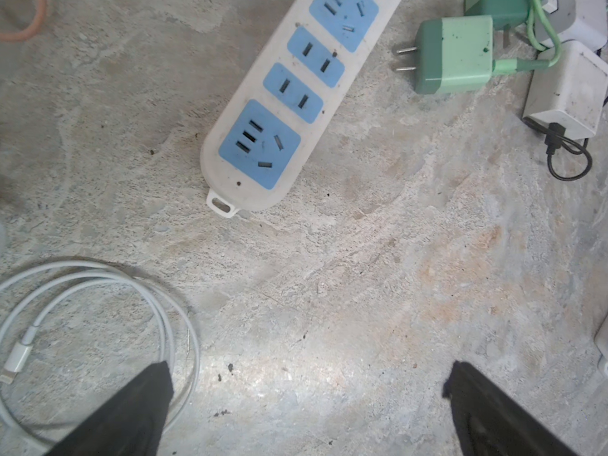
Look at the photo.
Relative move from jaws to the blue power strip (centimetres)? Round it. 0 cm left, then 7 cm up, then 12 cm forward
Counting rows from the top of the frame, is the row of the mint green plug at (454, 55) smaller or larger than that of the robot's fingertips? smaller
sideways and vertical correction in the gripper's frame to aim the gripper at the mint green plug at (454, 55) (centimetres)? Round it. 9 cm right, then 8 cm up
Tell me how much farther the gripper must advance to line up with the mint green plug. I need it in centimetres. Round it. ~15 cm
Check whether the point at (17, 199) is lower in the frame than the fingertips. no
